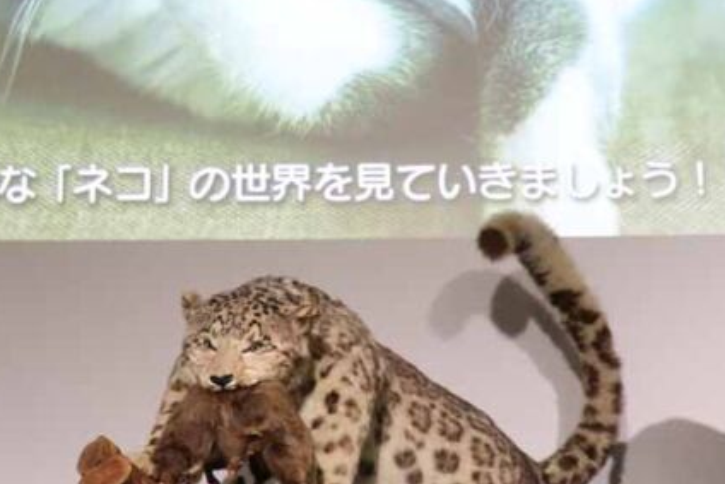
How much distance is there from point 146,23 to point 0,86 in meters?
0.40

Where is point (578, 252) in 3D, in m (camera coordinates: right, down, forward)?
(0.53, 0.02, 3.23)

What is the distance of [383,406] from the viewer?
2.65 m

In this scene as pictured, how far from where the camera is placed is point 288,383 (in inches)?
96.0

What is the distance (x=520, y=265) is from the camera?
3.21 meters

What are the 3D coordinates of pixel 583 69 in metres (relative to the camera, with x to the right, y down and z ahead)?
(0.56, -0.43, 3.28)

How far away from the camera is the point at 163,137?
3.29 meters

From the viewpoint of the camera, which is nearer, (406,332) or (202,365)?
(202,365)

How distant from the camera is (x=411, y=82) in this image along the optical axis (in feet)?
10.7

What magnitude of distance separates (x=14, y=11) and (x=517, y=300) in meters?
1.47

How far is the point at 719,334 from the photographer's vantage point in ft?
10.5

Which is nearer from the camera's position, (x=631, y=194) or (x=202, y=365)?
(x=202, y=365)

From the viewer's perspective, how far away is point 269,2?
3310 mm

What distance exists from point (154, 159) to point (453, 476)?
1145 millimetres

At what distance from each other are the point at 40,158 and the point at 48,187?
8cm

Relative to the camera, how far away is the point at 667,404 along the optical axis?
3180mm

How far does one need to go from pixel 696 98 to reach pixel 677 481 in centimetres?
93

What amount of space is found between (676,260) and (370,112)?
2.74 feet

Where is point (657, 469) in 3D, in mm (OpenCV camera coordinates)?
(697, 534, 3160)

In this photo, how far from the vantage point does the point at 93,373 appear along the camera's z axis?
3213 mm
